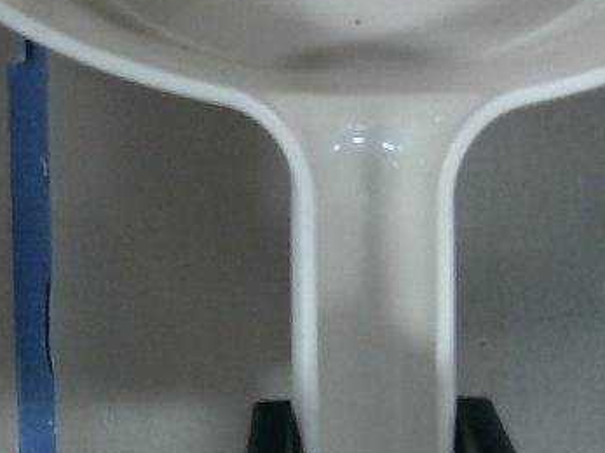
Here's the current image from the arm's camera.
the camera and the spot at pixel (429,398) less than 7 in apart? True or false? true
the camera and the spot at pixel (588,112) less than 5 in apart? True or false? false
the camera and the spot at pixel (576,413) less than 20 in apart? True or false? true
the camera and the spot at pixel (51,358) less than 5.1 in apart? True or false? false
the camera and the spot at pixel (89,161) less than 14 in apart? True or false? true
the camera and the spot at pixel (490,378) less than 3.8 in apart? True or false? false
